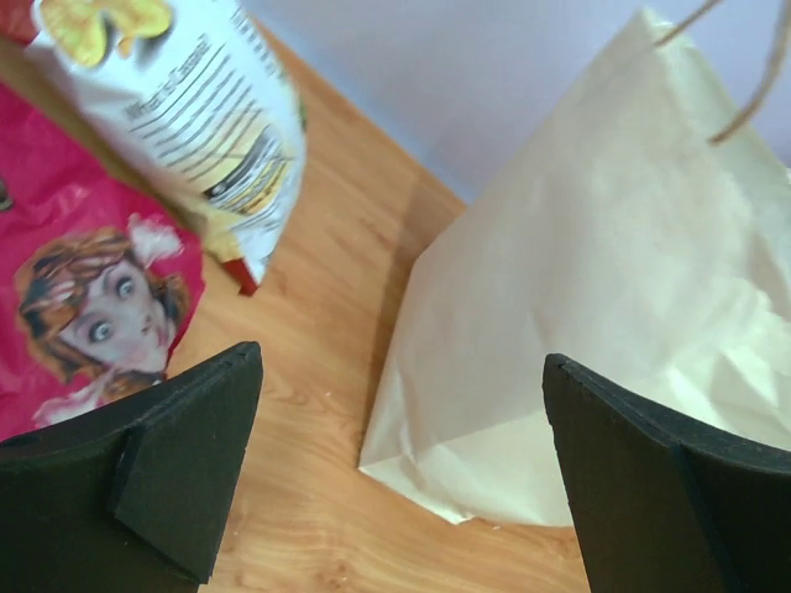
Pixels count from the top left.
Counting only the direction the gripper points, the white packet at (x=204, y=111) is ahead of the jaw tips by 175 millimetres.
The distance from the fingertips to the magenta packet at (x=76, y=284) is 196 millimetres.
Relative to my fingers, the white packet at (x=204, y=111) is on my left.
